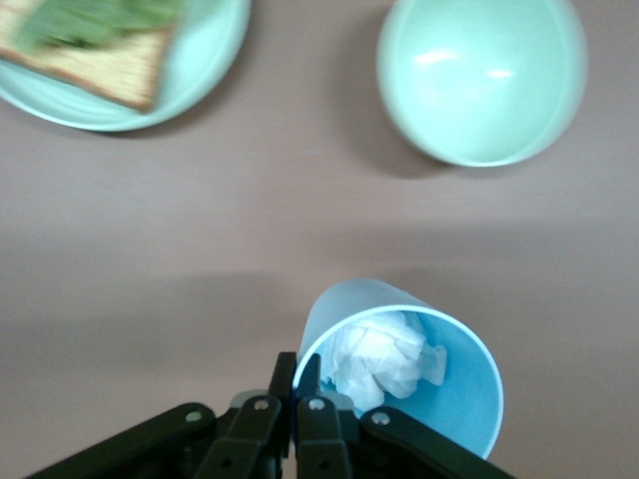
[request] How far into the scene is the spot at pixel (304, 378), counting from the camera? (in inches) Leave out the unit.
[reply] 5.4
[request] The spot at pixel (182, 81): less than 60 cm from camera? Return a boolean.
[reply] True
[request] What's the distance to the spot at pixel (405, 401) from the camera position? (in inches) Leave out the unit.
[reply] 7.3
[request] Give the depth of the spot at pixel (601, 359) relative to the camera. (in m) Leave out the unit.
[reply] 0.340
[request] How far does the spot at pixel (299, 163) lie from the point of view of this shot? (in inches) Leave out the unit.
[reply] 11.9
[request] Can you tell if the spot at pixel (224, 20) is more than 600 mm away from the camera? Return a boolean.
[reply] False
